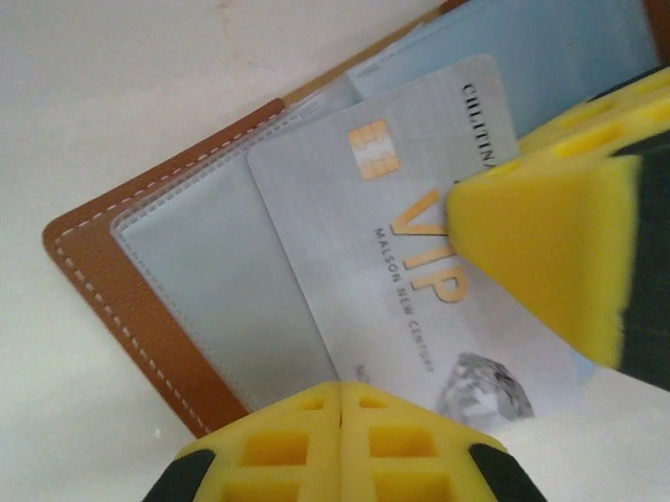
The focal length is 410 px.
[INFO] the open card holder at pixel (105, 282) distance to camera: 9.1 centimetres
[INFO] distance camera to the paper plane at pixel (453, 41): not in view
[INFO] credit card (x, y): (419, 261)
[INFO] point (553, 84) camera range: 10.1 centimetres
